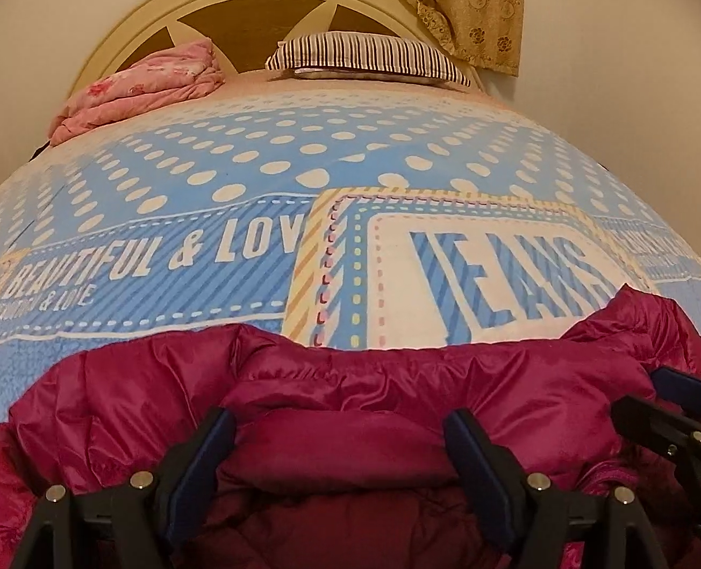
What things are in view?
Bed, bedspread, pillow, pink bedding, puffer jacket, curtain, gripper.
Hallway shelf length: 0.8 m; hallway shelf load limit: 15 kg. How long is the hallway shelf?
The hallway shelf is 0.8 m long.
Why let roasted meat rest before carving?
Resting helps the meat keep more of its juices when it is cut.
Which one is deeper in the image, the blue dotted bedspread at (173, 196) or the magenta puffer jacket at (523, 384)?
blue dotted bedspread
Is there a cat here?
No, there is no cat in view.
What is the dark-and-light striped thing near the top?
It is a pillow.
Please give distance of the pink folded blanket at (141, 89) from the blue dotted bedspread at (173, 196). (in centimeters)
77.5
